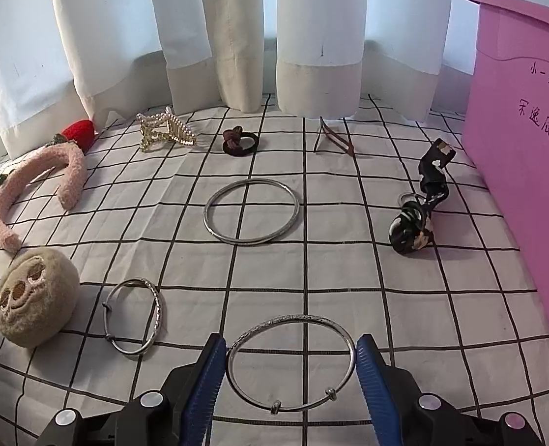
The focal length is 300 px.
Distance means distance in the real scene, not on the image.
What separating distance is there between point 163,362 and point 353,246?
140 millimetres

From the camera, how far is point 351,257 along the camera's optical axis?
191mm

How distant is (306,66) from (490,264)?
9.90 inches

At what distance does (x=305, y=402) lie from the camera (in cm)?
12.8

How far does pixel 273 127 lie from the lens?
0.32 meters

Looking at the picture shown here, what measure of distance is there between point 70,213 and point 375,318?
284 millimetres

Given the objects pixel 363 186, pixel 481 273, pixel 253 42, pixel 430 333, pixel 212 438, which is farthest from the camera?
pixel 253 42

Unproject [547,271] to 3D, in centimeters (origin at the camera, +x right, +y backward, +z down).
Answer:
(18.7, -14.3, 2.4)

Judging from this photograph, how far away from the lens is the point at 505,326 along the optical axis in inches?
5.69

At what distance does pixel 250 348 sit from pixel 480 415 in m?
0.14

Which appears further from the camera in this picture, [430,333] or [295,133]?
[295,133]

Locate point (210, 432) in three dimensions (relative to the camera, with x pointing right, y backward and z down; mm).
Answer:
(-33, -118, 99)

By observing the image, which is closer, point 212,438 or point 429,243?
point 212,438

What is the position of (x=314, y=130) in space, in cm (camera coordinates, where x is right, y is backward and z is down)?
(4.2, -31.5, -10.1)

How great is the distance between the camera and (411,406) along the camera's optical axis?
65 millimetres

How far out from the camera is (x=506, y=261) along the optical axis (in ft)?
0.59

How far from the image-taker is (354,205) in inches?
8.96

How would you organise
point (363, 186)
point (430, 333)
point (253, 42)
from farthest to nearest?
point (253, 42), point (363, 186), point (430, 333)

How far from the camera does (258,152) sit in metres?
0.29

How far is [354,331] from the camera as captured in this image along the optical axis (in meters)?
0.15

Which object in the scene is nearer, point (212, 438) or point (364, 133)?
point (212, 438)

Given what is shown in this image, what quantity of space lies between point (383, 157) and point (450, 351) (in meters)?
0.19

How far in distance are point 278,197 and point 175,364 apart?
0.475 ft
